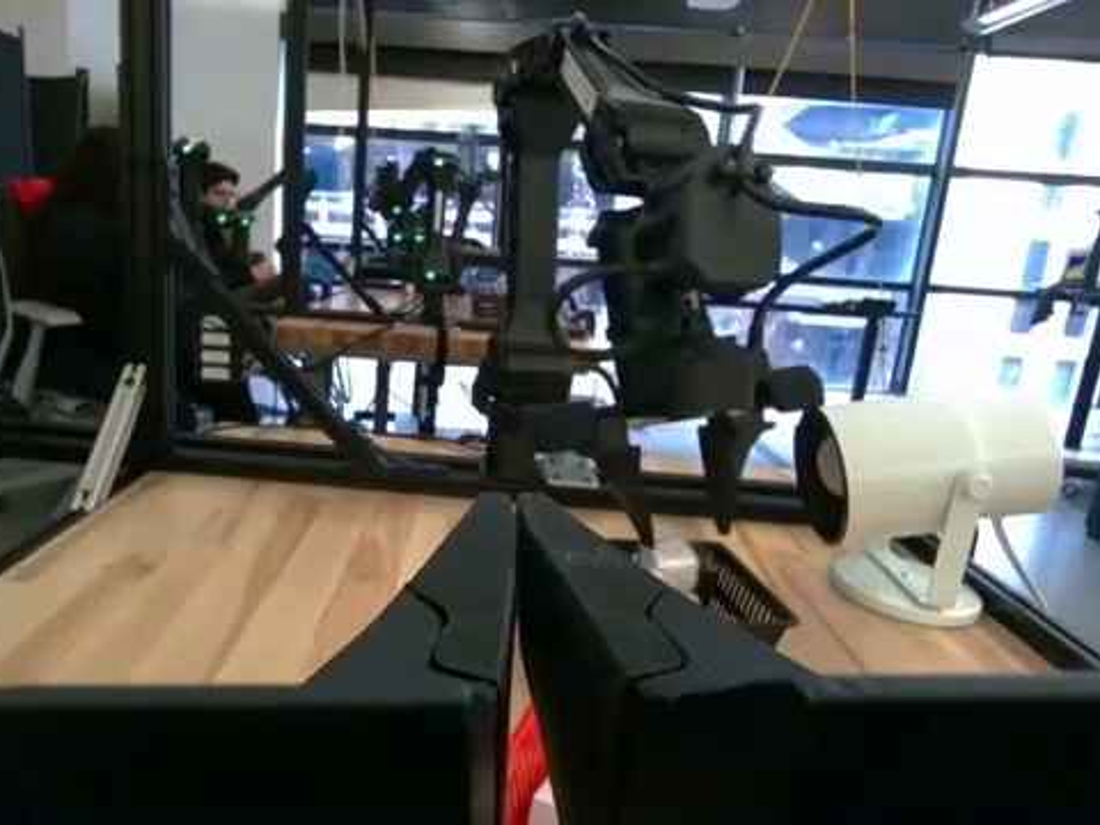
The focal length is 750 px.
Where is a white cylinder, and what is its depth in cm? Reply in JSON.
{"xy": [885, 450], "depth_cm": 52.5}
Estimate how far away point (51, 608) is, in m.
0.48
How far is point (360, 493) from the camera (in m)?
0.72
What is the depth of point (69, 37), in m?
3.30
